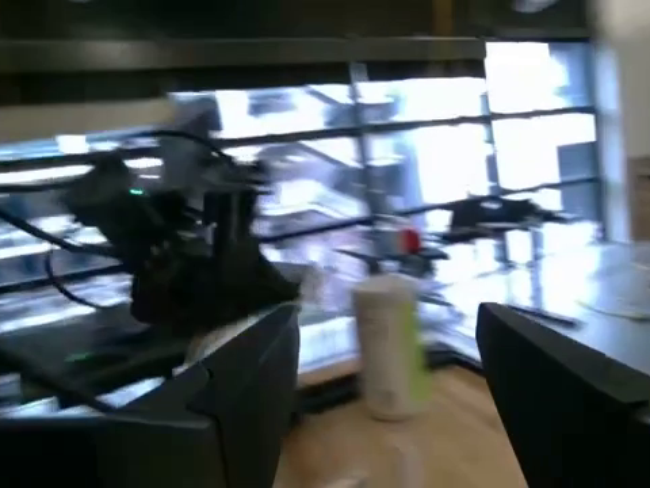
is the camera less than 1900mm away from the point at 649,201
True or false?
false
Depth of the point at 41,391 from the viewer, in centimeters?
62.3cm
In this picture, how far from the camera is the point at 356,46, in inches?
143.6in
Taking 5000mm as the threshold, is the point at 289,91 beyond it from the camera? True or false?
false
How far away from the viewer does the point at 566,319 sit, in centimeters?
306.8cm
